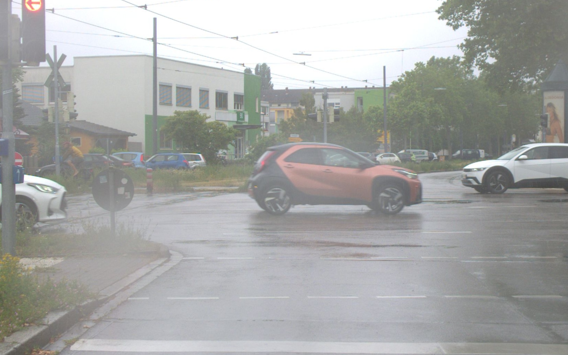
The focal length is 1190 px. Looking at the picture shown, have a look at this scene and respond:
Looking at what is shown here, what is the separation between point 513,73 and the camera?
208 feet

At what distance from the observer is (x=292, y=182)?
992 inches

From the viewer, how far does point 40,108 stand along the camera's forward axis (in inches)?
353

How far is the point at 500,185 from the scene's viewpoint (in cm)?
3742

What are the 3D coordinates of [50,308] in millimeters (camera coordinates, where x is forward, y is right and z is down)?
(9533, -1864, 1039)

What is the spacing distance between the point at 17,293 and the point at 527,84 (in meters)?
54.4

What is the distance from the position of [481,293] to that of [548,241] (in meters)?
7.28

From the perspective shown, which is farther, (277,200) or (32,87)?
(277,200)

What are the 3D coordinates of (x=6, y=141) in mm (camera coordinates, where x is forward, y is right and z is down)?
(8942, -2085, -268)

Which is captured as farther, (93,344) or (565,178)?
(565,178)

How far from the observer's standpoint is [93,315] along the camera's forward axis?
10.4 m

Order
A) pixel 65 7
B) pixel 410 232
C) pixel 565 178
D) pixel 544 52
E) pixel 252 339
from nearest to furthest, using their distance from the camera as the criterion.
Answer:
pixel 65 7 → pixel 252 339 → pixel 410 232 → pixel 565 178 → pixel 544 52

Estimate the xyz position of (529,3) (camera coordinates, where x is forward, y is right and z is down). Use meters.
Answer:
(54.00, 11.09, -7.82)

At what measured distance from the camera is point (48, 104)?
29.5 feet

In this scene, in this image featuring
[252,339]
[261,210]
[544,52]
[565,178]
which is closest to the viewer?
[252,339]

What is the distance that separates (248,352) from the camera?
29.4 ft

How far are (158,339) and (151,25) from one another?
237 centimetres

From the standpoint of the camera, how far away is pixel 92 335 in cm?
932

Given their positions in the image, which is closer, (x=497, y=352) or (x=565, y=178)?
(x=497, y=352)

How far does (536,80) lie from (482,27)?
11415 mm

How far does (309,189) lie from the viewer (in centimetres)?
2520

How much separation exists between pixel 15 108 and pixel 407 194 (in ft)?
56.6

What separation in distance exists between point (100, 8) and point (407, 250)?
365 inches
